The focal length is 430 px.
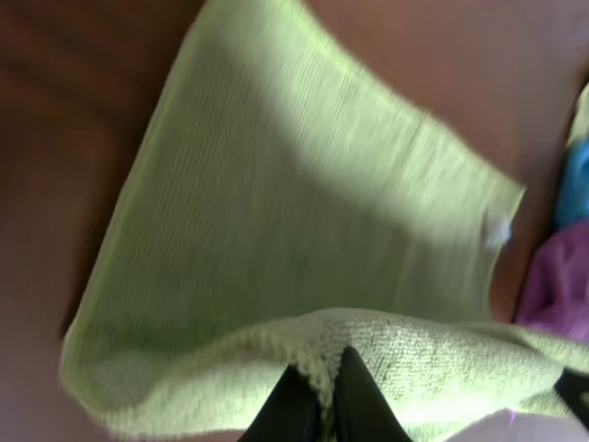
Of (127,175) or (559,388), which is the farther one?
(559,388)

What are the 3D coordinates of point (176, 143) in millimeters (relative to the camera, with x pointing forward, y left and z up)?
(162, 44, 29)

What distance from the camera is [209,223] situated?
17.4 cm

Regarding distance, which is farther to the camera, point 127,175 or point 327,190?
point 327,190

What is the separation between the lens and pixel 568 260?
1.351ft

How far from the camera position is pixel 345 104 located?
21.7cm

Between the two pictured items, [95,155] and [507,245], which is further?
[507,245]

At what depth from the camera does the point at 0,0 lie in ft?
0.401

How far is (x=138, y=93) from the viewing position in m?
0.150

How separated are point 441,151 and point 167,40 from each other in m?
0.194

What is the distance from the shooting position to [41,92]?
132 millimetres

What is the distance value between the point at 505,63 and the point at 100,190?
12.70 inches

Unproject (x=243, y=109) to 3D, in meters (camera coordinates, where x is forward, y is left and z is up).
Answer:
(0.179, 0.021, 0.047)

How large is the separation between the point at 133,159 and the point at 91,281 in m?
0.044

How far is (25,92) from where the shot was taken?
0.424 feet

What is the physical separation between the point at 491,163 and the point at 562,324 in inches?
7.01

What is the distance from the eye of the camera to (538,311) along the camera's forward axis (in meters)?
0.405

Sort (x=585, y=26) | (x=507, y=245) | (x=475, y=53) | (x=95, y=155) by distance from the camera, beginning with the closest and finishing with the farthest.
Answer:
1. (x=95, y=155)
2. (x=475, y=53)
3. (x=507, y=245)
4. (x=585, y=26)

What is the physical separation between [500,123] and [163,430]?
33.0cm

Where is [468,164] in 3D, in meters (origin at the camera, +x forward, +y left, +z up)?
(0.310, -0.131, 0.042)

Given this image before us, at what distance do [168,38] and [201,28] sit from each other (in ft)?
0.048

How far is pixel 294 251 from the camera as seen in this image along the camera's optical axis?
0.678 feet

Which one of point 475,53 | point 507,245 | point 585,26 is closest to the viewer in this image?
point 475,53
